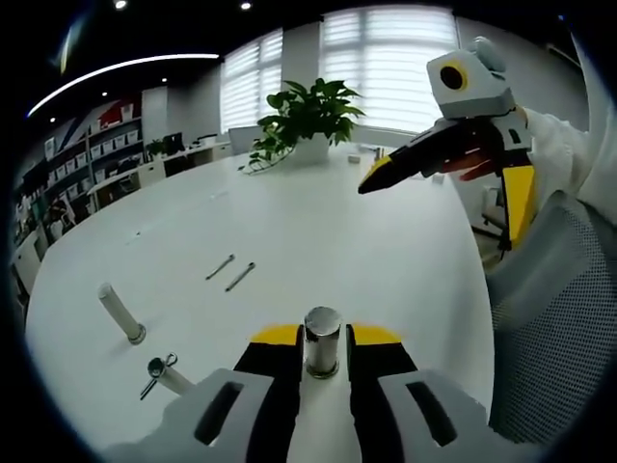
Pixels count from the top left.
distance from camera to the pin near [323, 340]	0.10 m
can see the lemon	no
